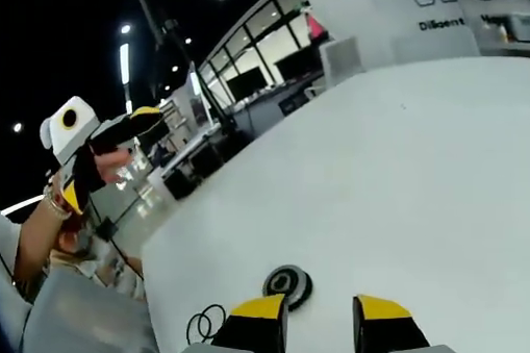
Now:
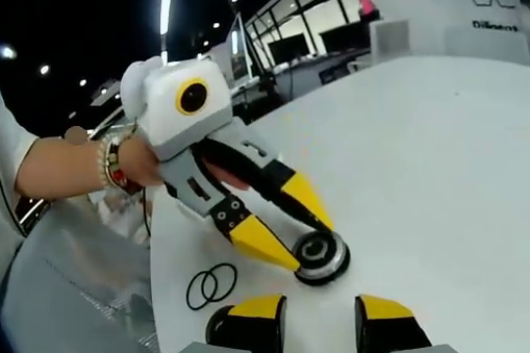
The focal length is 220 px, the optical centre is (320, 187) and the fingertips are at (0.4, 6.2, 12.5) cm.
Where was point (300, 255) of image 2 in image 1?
[270, 289]
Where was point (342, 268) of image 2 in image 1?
[305, 295]
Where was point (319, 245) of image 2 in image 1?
[284, 278]
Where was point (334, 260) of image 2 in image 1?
[298, 289]
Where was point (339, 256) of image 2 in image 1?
[301, 285]
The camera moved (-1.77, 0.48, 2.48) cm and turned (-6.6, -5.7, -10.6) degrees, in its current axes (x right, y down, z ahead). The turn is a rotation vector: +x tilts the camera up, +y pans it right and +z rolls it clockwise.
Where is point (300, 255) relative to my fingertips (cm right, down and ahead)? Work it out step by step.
Same point in image 1: (270, 289)
Lens distortion: too large to triangulate
Estimated depth ≈ 15.0 cm
Right of the camera ≈ -1.4 cm
Down from the camera ≈ 4.8 cm
Offset = (right, down, depth) - fingertips = (-1.4, 4.8, 15.0) - (0.4, 6.2, 12.5) = (-1.8, -1.4, 2.5) cm
Would closing now pinch that exact spot? no
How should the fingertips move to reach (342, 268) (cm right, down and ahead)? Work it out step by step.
Same point in image 1: (305, 295)
Lens distortion: too large to triangulate
Estimated depth ≈ 14.4 cm
Right of the camera ≈ 1.5 cm
Down from the camera ≈ 5.5 cm
Offset = (right, down, depth) - fingertips = (1.5, 5.5, 14.4) - (0.4, 6.2, 12.5) = (1.1, -0.7, 1.9) cm
Would closing now pinch that exact spot? no
